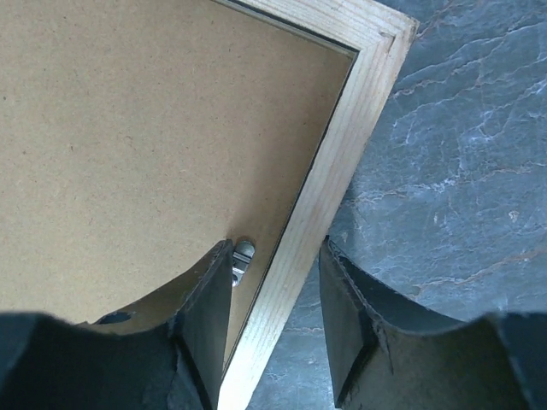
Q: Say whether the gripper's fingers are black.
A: Yes, they're black.
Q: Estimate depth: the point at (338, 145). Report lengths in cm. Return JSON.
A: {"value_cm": 14}
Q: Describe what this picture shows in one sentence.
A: A black two-fingered gripper is over the edge of a wood-framed brown board lying on a blue-grey marbled surface, with a small metallic object near one fingertip.
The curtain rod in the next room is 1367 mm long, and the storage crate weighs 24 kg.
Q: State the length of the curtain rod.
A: The curtain rod is 1367 mm long.
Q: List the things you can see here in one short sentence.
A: A brown board with a pale wooden frame, a small metallic object, two black gripper fingers and a blue-grey marbled surface.
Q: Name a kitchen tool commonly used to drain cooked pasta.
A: A colander
